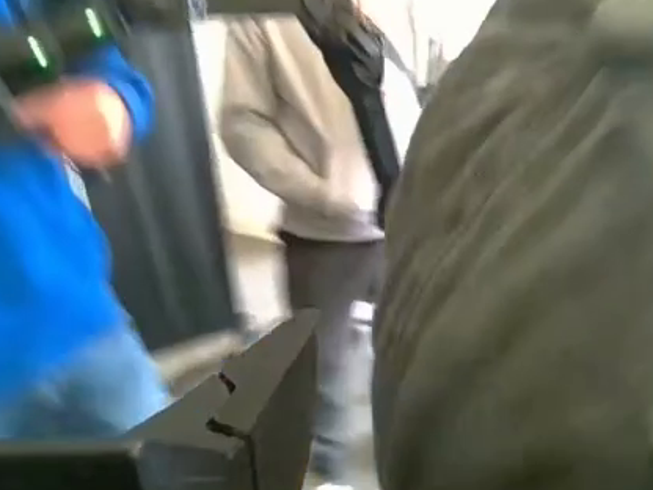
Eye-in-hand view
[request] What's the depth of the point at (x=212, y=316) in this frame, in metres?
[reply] 2.485 m
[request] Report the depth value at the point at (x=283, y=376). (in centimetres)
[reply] 7.4 cm
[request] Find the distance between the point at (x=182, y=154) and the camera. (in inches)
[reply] 85.5 in
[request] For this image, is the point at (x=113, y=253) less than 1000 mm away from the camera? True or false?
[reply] false
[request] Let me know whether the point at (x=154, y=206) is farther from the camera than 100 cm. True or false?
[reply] true
